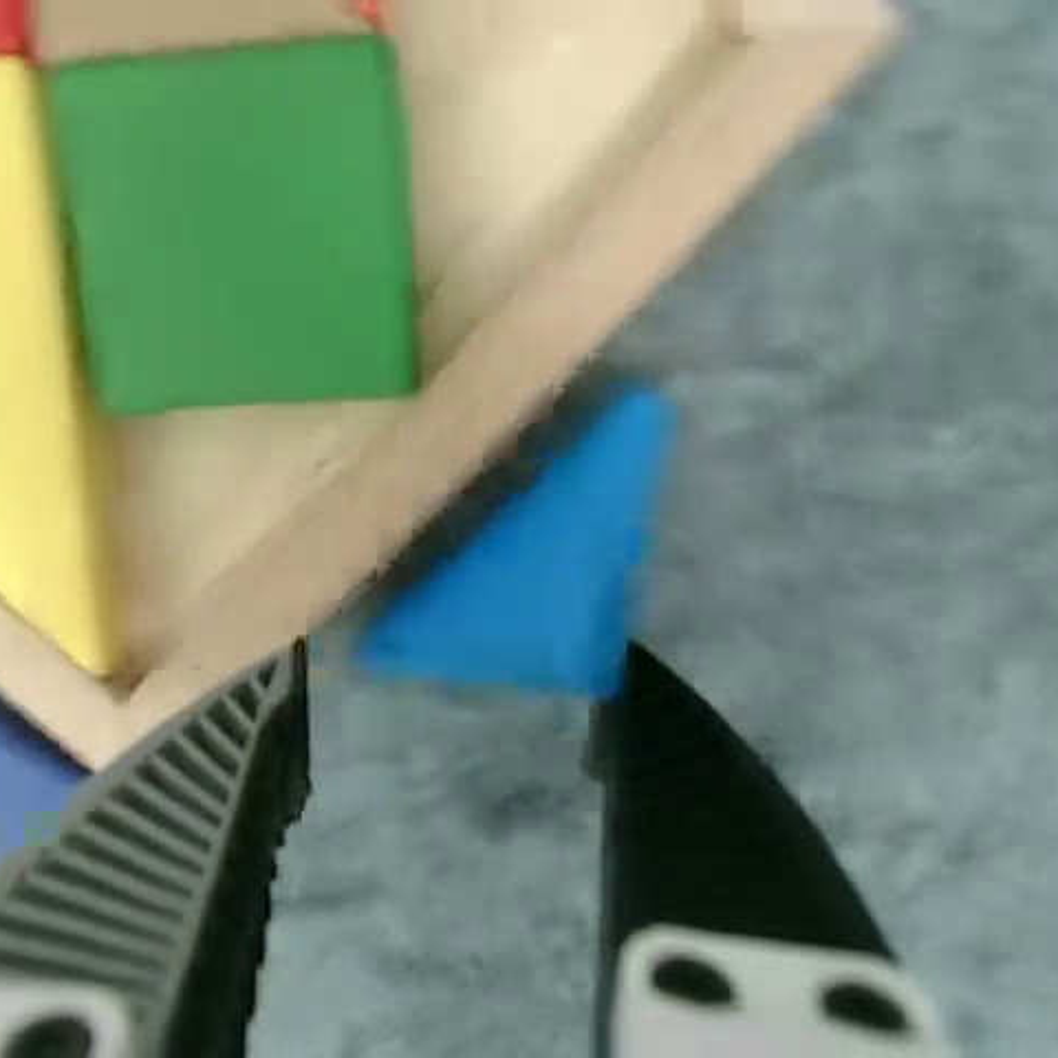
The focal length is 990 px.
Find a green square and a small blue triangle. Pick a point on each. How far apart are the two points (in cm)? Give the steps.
Green square: at (239, 221), depth ≈ 10.5 cm
Small blue triangle: at (534, 563), depth ≈ 11.3 cm
Difference across the image ≈ 4.9 cm
Depth difference = 11.3 − 10.5 = 0.8 cm
Distance = √(difference across the image² + depth difference²) = √(4.9² + 0.8²) = 5.0 cm
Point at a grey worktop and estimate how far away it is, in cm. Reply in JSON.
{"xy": [898, 441], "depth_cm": 11.7}
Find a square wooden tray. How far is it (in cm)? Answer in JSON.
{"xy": [589, 331], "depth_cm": 10.9}
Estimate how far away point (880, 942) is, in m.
0.078
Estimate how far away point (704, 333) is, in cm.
11.5
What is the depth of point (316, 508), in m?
0.121
